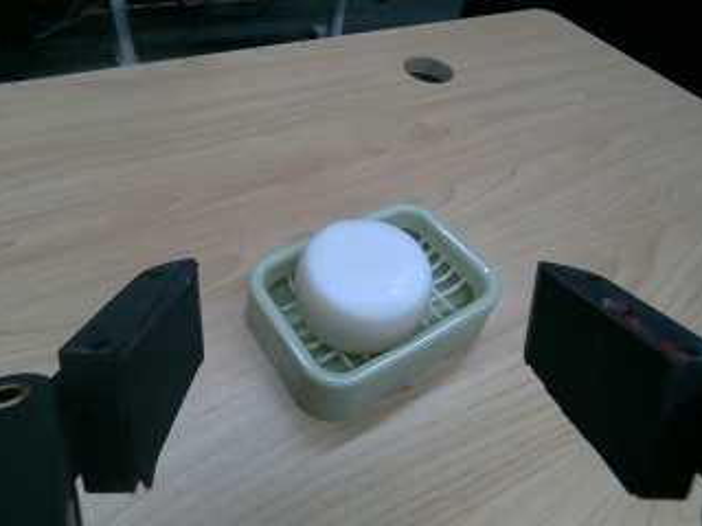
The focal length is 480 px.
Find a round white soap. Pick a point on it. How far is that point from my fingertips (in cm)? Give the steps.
Where the fingertips would meet: at (358, 294), depth ≈ 11.4 cm
Round white soap: at (363, 283), depth ≈ 21.9 cm
Forward = object depth − fingertip depth = 21.9 − 11.4 = 10.5 cm
Right of the fingertips ≈ 1.1 cm
Down from the fingertips ≈ 0.2 cm
Straight-line distance = √(forward² + right² + down²) = √(10.5² + 1.1² + 0.2²) = 10.6 cm
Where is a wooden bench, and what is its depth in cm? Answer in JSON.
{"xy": [71, 187], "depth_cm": 30.9}
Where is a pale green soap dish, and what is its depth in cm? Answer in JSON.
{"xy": [468, 314], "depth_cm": 24.0}
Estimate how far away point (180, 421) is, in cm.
22.2
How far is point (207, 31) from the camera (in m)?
1.806
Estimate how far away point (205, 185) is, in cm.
32.5
